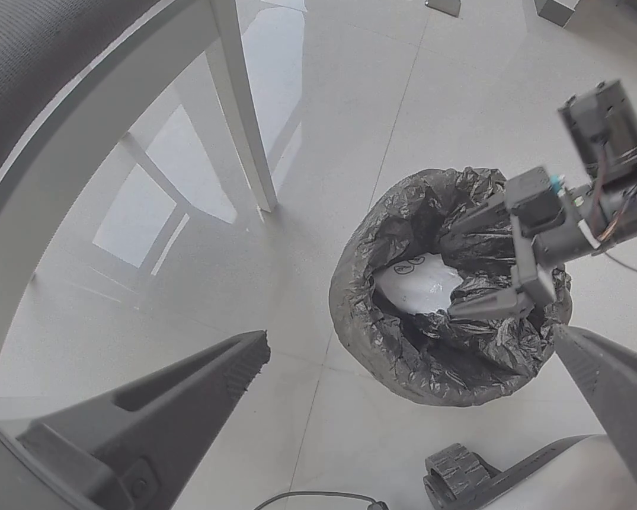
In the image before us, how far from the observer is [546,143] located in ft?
1.963

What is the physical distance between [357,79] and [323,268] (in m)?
0.447

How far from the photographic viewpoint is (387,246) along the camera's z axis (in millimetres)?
292

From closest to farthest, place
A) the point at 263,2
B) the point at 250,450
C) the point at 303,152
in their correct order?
the point at 250,450 → the point at 303,152 → the point at 263,2

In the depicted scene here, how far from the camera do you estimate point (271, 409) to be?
0.464 meters

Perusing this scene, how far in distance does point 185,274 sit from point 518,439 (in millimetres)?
626

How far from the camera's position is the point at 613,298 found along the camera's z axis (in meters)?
0.493

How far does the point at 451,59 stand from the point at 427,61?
8.0 cm

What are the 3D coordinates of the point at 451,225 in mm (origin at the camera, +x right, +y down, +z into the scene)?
(147, -30, 319)

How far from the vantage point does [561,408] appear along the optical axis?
446 millimetres

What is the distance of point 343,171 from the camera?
568 millimetres

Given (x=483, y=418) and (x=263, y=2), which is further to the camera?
(x=263, y=2)

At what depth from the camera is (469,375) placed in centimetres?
26.7

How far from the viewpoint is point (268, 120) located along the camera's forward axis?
1.964 ft

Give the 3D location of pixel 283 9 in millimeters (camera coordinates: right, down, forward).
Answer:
(-138, -669, 704)

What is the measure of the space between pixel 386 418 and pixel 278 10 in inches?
38.78

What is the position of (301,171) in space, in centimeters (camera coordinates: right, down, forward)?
(-3.4, -15.4, 56.8)

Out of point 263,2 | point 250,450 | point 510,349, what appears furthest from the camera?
point 263,2

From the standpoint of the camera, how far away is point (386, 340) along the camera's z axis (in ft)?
0.853

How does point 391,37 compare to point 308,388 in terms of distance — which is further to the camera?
point 391,37

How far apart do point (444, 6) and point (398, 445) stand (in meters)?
1.200

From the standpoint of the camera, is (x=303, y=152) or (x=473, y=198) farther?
(x=303, y=152)

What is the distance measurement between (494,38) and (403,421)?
1.076m
